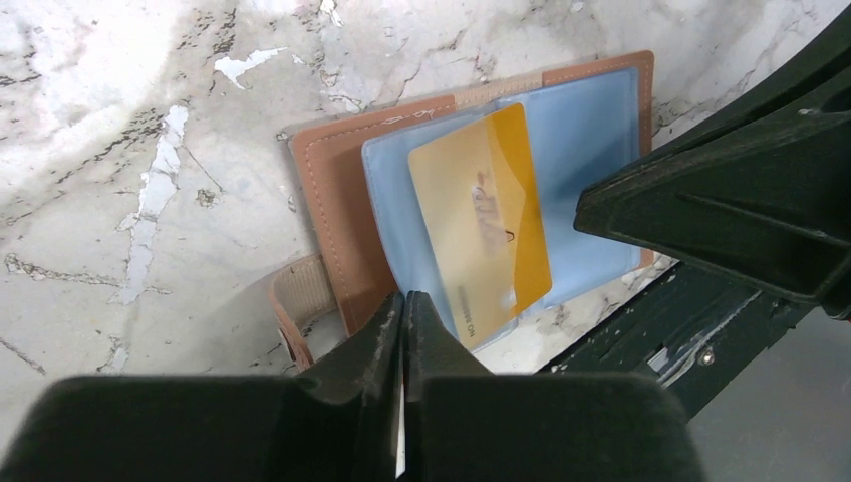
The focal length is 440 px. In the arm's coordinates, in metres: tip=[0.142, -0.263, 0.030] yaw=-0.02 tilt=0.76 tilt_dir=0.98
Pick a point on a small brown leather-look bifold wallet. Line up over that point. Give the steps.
Small brown leather-look bifold wallet: at (341, 280)
Spot straight below the gripper: (387, 284)
Error right in the image ≈ -0.018 m
Error up in the image ≈ 0.006 m
Image right, in the arm's axes = (cos(yaw), sin(yaw)) = (cos(-0.02), sin(-0.02)) = (1.000, -0.020)
Image up, in the arm's axes = (-sin(yaw), cos(yaw)) = (0.020, 1.000)
Move = error right × image right + error up × image up = -0.018 × (1.000, -0.020) + 0.006 × (0.020, 1.000) = (-0.018, 0.006) m
New position = tip + move = (0.142, -0.263) + (-0.018, 0.006) = (0.124, -0.257) m
Length of the move = √((-0.018)² + 0.006²) = 0.019 m
Lined up before moving (within 0.02 m)? 0.019 < 0.02, so yes
